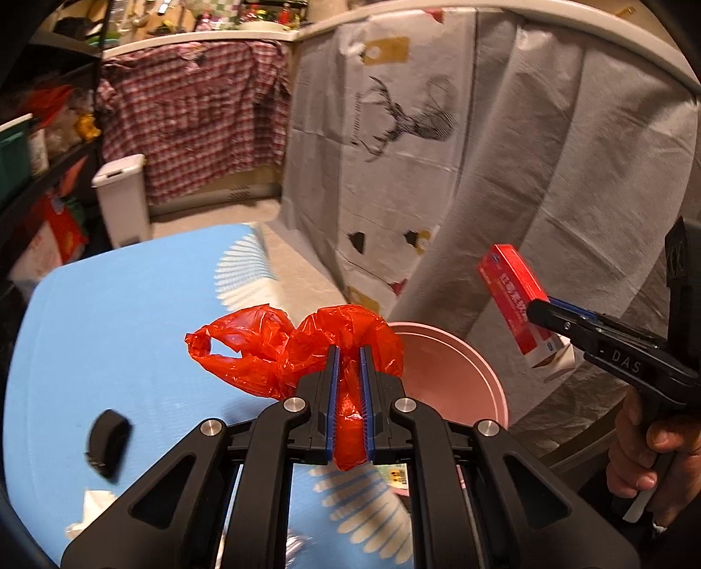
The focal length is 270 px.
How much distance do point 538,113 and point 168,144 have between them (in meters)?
1.165

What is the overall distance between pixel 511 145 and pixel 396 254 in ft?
1.131

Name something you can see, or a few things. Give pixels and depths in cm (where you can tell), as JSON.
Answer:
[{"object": "carton", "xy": [517, 298], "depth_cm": 18.6}, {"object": "crumpled red plastic bag", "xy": [281, 346], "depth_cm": 15.2}, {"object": "pink bin", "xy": [456, 385], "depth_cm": 39.4}, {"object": "blue table", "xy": [110, 315]}]

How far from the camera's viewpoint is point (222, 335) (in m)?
0.153

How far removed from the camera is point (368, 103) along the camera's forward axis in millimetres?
456

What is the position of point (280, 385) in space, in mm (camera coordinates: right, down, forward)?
(-40, 57, 142)

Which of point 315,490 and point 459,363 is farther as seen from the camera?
point 459,363

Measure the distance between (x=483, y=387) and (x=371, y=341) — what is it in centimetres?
31.2

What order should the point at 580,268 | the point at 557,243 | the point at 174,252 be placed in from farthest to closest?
the point at 174,252
the point at 557,243
the point at 580,268

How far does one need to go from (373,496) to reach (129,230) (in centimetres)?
108.6

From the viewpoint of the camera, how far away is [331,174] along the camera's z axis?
0.684 metres

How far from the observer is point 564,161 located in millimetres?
247

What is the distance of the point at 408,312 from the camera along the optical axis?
480 millimetres

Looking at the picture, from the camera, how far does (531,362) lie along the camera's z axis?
0.568 ft

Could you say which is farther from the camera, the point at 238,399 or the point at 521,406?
the point at 521,406

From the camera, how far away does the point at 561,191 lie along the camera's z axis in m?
0.264

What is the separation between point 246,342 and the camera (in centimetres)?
15.0

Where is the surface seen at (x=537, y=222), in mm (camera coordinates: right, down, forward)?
(265, -89, 309)
